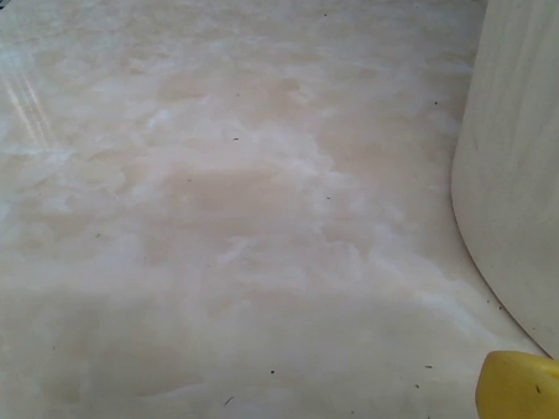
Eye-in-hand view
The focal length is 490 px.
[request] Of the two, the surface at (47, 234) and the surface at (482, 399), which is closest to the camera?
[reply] the surface at (482, 399)
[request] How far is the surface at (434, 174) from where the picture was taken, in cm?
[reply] 23.5cm
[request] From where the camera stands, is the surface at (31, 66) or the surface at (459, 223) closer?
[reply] the surface at (459, 223)
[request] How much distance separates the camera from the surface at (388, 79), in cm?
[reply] 28.9cm
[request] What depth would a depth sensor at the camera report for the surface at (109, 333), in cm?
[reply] 17.9cm
